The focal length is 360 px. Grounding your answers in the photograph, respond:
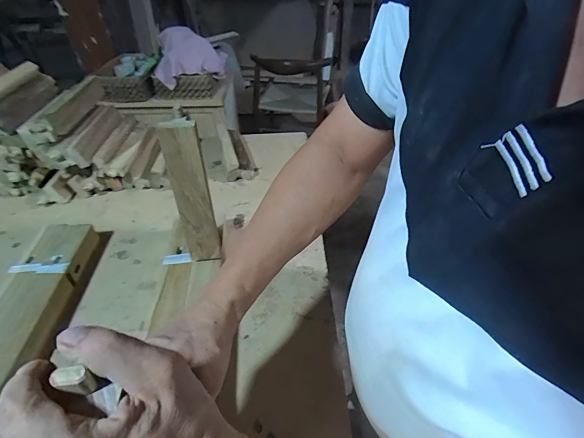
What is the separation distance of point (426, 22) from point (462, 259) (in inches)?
6.72

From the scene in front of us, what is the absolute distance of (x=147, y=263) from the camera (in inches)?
25.15

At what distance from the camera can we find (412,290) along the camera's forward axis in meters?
0.261

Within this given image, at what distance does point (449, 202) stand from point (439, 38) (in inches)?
4.40

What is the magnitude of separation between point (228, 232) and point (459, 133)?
1.668 feet

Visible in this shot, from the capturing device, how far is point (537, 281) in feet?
0.602

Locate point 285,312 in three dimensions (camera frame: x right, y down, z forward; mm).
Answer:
(-9, 141, 543)

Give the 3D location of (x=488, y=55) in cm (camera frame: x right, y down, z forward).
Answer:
(10.8, -9.0, 19.6)

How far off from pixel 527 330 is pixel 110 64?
2.128 m

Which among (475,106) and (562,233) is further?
(475,106)

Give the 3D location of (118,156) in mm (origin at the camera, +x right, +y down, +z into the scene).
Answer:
(-385, -139, 800)

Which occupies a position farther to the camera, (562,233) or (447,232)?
(447,232)

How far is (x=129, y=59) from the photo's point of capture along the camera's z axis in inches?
72.48

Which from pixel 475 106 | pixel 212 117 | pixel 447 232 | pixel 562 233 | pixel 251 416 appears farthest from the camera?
pixel 212 117

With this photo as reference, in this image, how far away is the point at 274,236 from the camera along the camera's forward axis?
373mm

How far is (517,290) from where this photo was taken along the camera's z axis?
192 mm

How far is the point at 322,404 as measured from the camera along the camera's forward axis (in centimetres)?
44.1

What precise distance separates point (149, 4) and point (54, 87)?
1117 mm

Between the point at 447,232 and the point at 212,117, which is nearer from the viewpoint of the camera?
the point at 447,232

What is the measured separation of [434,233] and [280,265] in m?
0.178

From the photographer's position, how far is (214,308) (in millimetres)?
325

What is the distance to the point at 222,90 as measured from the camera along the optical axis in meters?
1.754

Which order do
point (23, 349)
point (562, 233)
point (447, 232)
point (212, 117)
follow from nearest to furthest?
1. point (562, 233)
2. point (447, 232)
3. point (23, 349)
4. point (212, 117)
